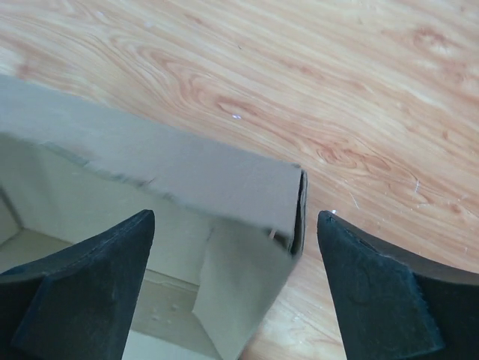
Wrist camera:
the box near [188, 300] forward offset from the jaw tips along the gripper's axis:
1.4 cm.
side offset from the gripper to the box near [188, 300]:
4.2 cm left.
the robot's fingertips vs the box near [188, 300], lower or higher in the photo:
Higher.
